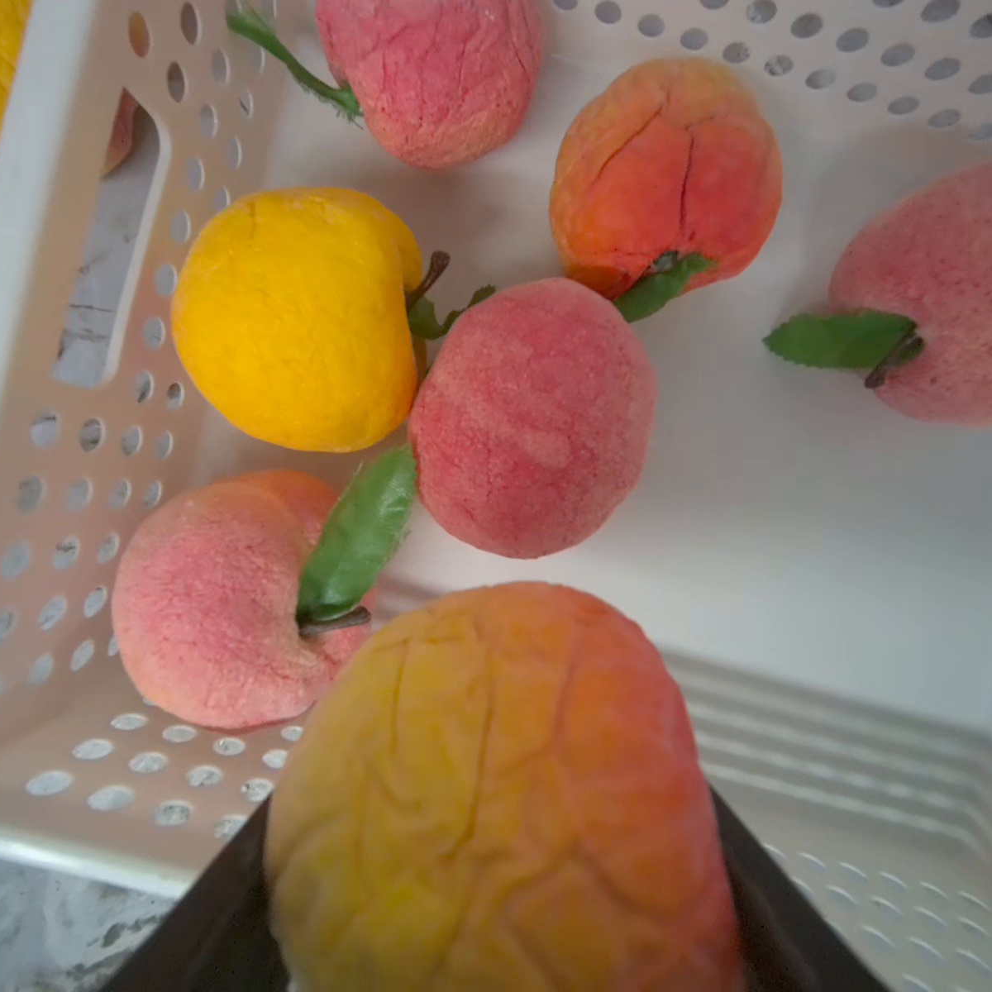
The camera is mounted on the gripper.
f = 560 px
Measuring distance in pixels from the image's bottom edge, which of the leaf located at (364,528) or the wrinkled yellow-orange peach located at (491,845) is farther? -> The leaf
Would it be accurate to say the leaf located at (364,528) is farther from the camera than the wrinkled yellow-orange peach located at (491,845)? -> Yes
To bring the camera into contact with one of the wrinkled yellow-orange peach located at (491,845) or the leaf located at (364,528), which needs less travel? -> The wrinkled yellow-orange peach
